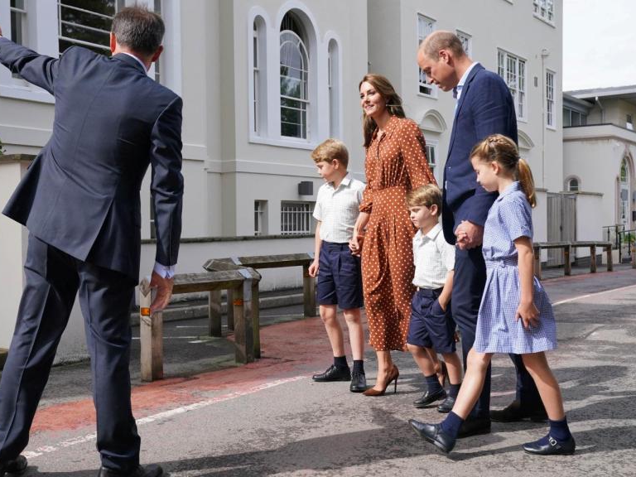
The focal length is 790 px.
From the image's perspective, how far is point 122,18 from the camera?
359 cm

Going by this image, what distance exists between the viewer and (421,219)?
4.95 meters

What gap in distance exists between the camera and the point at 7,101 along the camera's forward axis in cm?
1069

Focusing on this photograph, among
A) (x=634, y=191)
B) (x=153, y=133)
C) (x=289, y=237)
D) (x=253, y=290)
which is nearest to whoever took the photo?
(x=153, y=133)

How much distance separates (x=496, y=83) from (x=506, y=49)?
901 inches

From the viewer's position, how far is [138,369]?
6880 mm

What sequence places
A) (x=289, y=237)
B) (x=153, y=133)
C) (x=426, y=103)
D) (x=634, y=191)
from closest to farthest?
1. (x=153, y=133)
2. (x=289, y=237)
3. (x=426, y=103)
4. (x=634, y=191)

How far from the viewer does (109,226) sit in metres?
3.47

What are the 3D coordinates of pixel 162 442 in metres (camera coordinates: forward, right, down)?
(4.37, -0.86, 1.14)

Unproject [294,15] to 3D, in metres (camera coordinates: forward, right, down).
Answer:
(16.93, -0.51, -4.80)

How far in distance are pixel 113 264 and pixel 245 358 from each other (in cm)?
381

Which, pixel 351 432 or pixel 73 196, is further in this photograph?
pixel 351 432

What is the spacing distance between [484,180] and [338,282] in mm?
1863

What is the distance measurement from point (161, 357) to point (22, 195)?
9.59 ft

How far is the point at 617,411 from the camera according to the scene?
4954 millimetres

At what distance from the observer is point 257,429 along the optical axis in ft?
15.3

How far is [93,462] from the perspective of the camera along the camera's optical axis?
399 centimetres

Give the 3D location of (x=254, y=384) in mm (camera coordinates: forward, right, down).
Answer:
(6091, -491, 1133)

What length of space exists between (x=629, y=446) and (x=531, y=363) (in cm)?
75

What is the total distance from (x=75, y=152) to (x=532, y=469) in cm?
262

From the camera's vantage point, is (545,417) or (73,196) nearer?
(73,196)

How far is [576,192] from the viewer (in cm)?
2792

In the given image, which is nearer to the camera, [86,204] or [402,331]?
[86,204]
